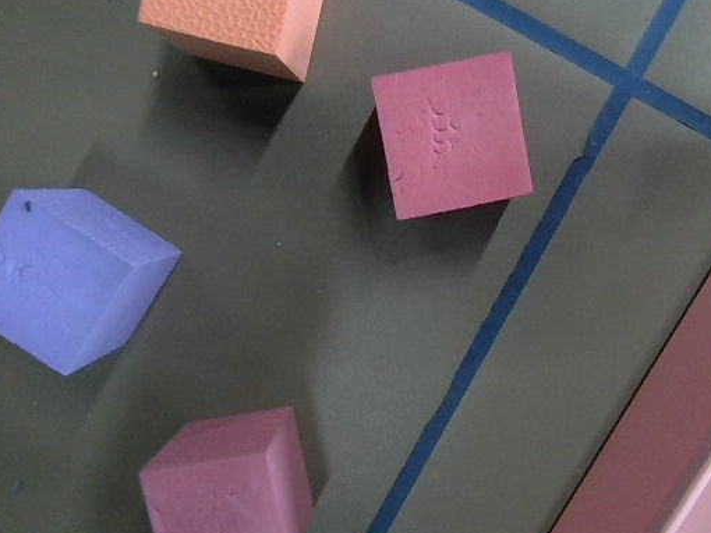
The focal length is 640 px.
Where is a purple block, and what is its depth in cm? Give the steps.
Position in the image: (70, 274)
Opposite edges: (19, 345), (108, 205)
Size in the image = sqrt((108 - 19)^2 + (345 - 205)^2) = 166 px
Physical size: about 7.9 cm
Distance = focal length * physical size / size in the image = 640 * 7.9 / 166 = 30.5 cm
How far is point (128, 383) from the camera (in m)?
0.349
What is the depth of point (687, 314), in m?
0.341
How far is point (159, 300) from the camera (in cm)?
34.4
